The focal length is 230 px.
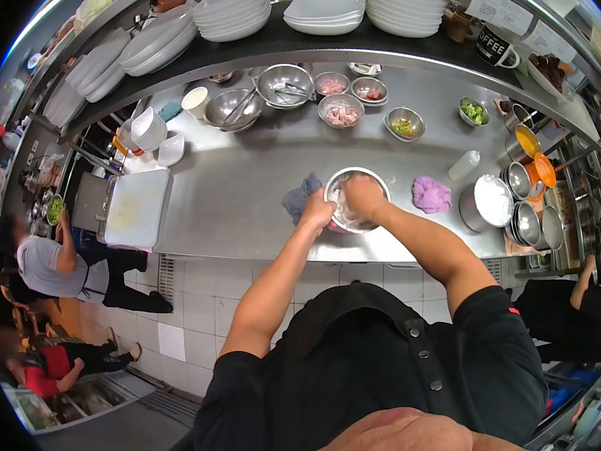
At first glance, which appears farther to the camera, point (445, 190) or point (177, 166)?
point (177, 166)

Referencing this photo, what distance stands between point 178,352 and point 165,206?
147.1cm

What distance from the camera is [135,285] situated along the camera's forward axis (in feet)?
6.04

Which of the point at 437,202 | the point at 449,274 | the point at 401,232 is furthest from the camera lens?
the point at 437,202

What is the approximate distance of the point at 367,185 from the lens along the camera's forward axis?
0.52 m

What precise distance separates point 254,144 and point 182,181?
355mm

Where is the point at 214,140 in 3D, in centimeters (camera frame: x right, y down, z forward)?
(-39.3, -38.3, 94.4)

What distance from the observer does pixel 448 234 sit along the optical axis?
1.214 ft

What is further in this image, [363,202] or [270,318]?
[363,202]

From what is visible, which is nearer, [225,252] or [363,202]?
[363,202]

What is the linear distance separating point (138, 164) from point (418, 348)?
1.37m

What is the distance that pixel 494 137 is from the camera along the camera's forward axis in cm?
82.4

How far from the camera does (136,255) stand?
1.82 meters

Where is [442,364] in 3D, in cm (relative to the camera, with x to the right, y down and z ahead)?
(15.8, 16.0, 19.0)

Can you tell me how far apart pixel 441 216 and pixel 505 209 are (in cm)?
28.8

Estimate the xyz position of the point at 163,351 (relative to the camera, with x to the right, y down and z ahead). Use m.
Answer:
(-1.283, 1.135, 1.610)

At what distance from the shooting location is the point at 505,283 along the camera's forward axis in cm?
144.8

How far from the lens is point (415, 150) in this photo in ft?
2.68

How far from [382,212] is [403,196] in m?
0.35

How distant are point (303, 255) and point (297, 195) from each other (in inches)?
12.93

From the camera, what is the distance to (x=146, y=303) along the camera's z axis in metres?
1.77

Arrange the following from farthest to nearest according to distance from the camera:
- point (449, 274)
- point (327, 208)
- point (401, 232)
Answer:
point (327, 208), point (401, 232), point (449, 274)

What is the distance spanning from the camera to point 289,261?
17.66 inches
